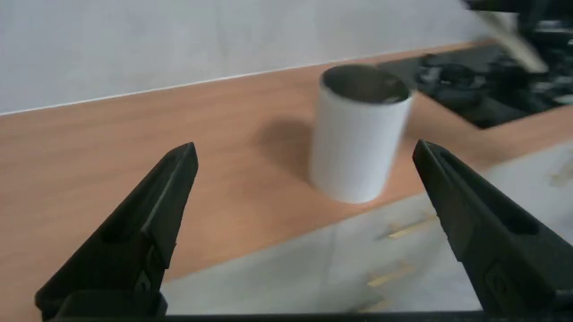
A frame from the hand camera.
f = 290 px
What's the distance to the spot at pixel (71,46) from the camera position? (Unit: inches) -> about 27.4 inches
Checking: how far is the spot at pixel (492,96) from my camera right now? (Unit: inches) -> about 35.1 inches
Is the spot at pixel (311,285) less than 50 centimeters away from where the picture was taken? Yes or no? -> no
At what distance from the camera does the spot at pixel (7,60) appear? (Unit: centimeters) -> about 66.2 centimeters
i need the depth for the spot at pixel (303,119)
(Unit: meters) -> about 0.738 meters
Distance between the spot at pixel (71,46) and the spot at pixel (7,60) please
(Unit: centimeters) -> about 13.5 centimeters
